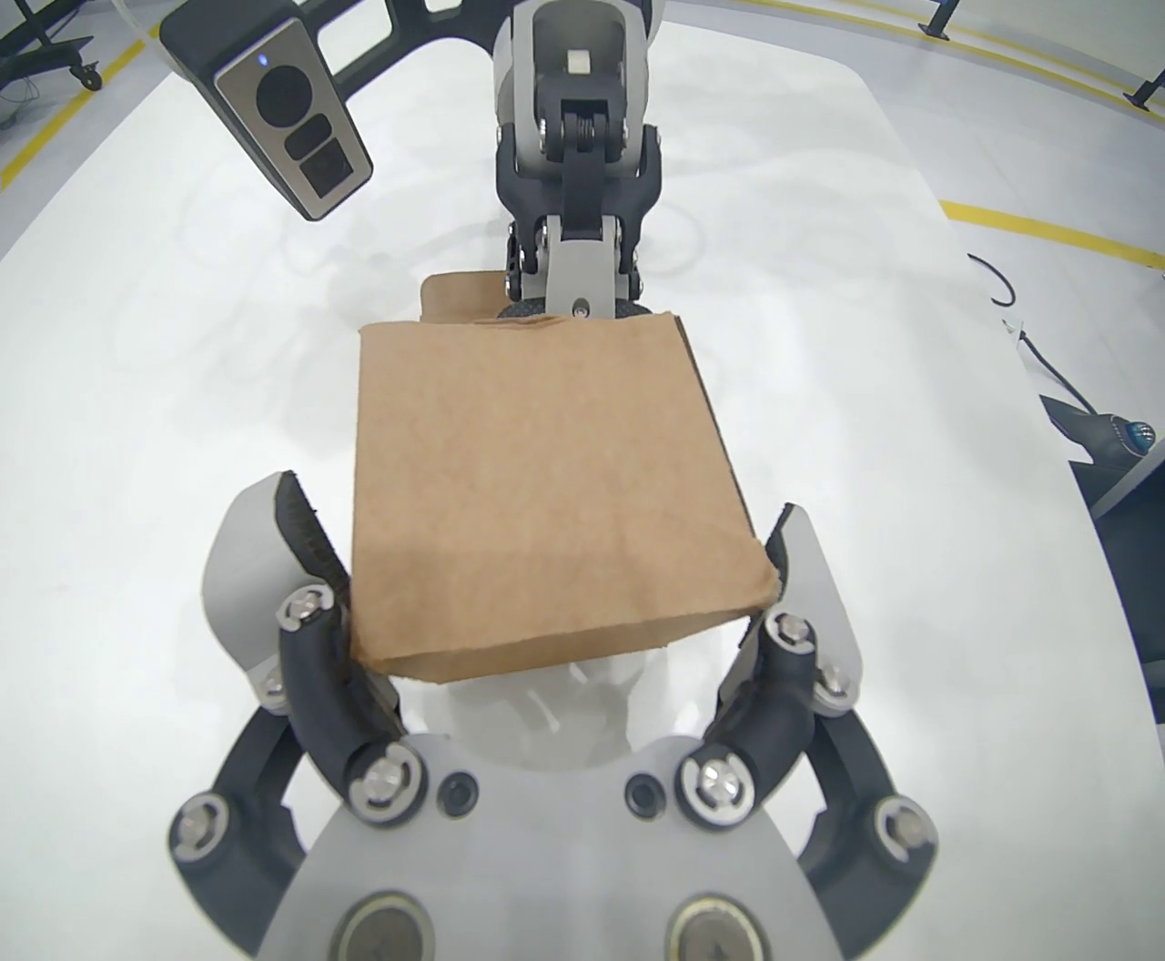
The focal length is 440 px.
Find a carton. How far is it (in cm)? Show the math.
Position in the image: (537, 481)
Edges: (354, 505), (739, 492)
Apparent size = √((739 - 354)² + (505 - 492)²) = 385 px
Actual size ≈ 8.2 cm
Distance from the camera = focal length · actual size / apparent size = 440 · 8.2 / 385 = 9.4 cm
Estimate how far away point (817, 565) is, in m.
0.097
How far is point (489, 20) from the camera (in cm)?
15.1
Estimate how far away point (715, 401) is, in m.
0.211
